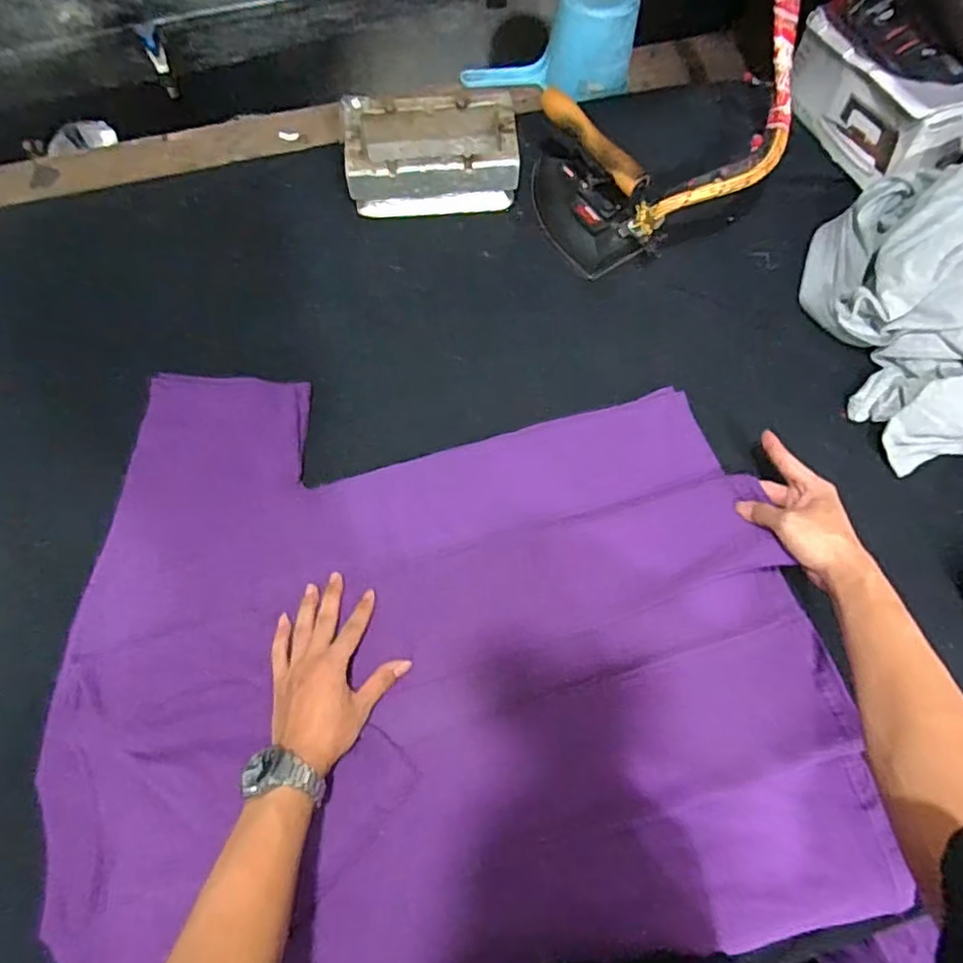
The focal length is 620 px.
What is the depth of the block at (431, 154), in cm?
82.1
